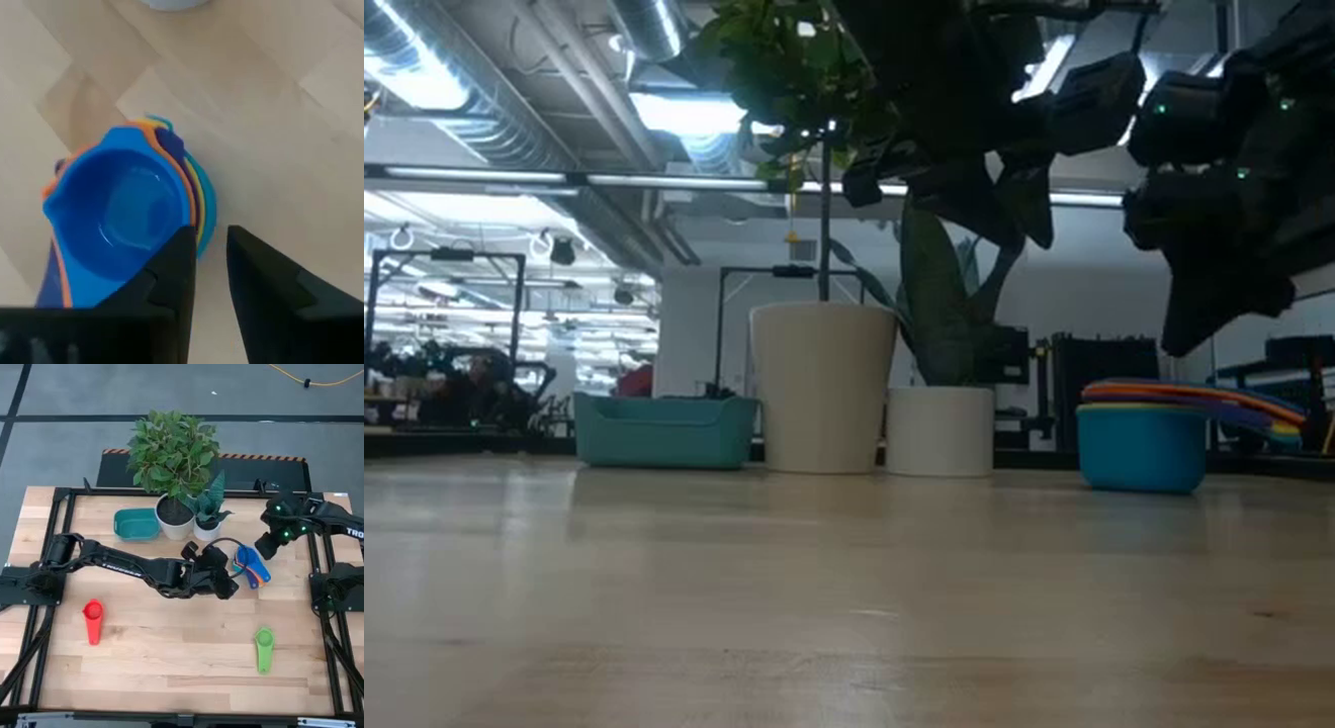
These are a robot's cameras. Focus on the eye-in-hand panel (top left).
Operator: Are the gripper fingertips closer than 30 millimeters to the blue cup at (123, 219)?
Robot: No.
